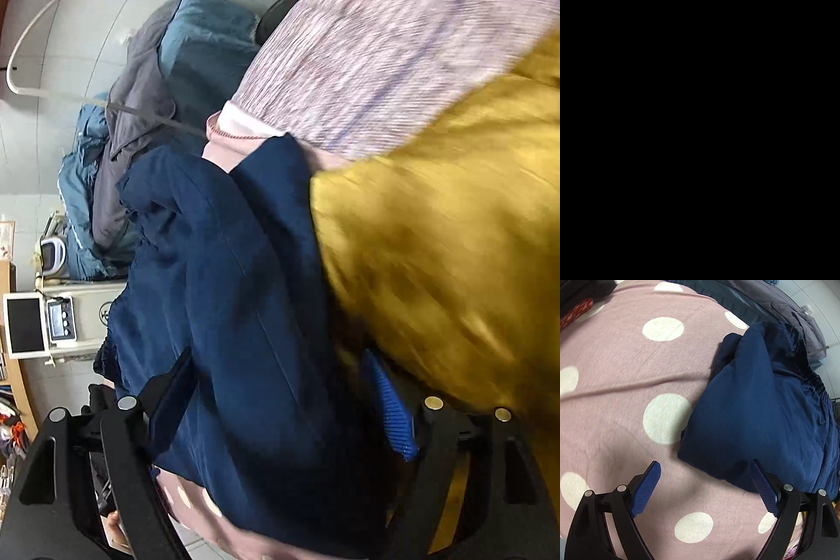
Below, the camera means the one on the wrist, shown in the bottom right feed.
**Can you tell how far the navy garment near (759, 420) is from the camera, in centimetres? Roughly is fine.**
Approximately 13cm

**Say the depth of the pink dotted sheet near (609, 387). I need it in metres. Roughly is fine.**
Approximately 0.15m

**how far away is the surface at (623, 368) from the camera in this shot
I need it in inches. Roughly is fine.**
Approximately 6in

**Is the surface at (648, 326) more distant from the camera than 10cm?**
Yes

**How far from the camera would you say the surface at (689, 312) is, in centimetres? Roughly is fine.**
Approximately 21cm

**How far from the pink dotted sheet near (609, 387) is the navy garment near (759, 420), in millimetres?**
Approximately 203mm

